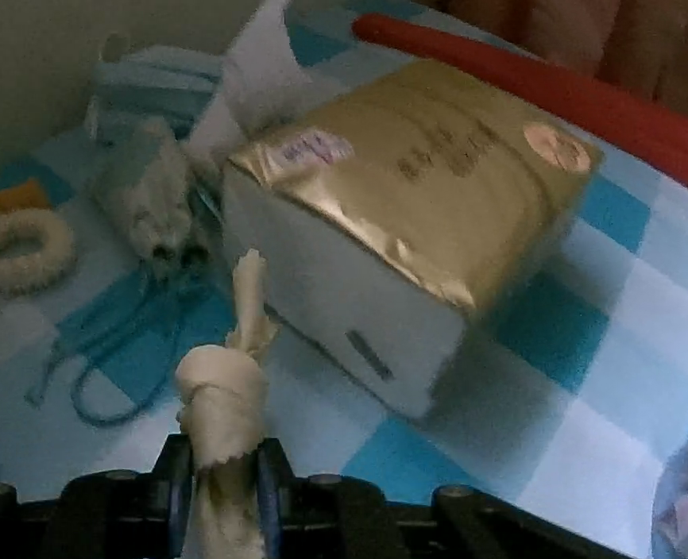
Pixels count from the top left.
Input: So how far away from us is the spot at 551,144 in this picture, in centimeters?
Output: Around 22.6 cm.
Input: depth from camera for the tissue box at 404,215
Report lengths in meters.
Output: Somewhere near 0.179 m.
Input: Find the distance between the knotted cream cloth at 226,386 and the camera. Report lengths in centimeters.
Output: Close to 13.9 cm.
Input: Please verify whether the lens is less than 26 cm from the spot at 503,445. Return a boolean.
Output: True
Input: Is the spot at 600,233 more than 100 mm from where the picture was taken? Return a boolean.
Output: True
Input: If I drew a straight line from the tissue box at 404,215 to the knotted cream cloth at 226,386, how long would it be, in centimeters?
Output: That's roughly 7.6 cm.
